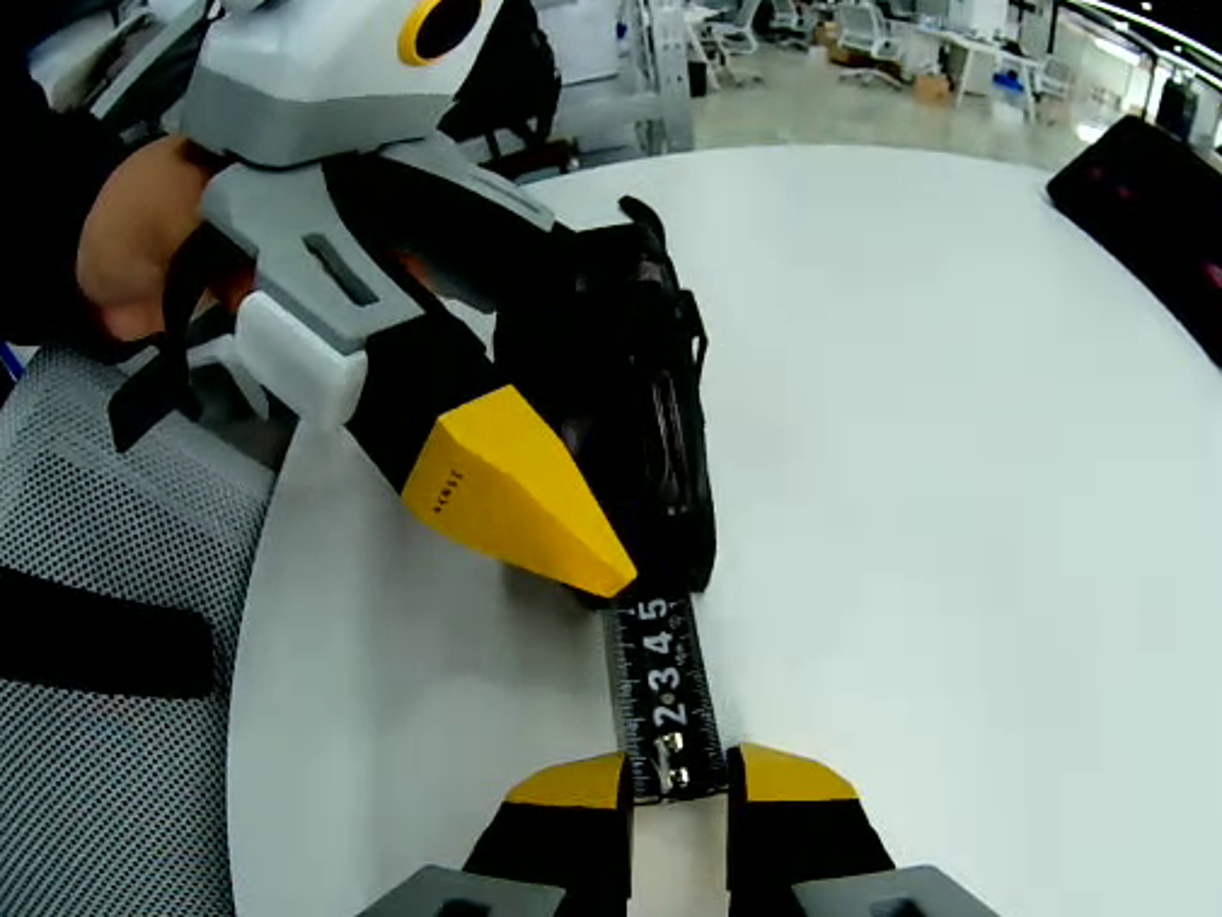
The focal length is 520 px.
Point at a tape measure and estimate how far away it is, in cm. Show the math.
Location: (661, 698)
Opposite edges: (612, 703), (705, 683)
Span in the image = √((705 - 612)² + (703 - 683)²) = 95 px
True span ≈ 2.2 cm
Distance = focal length × true span / span in the image = 520 × 2.2 / 95 = 12.0 cm
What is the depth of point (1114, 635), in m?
0.12
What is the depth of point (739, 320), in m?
0.21
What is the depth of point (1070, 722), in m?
0.11
